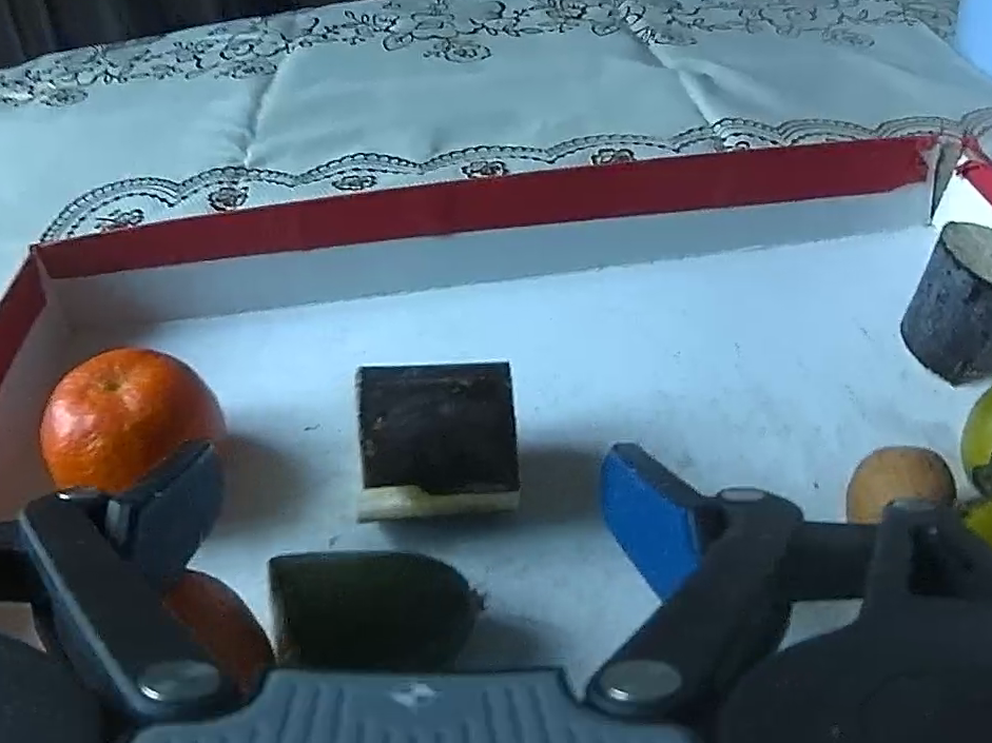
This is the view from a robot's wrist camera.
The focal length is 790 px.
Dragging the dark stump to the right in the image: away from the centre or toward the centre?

Away from the centre.

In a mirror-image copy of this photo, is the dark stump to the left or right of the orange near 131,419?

Left.

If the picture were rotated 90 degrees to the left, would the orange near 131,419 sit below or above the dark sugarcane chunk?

Below.

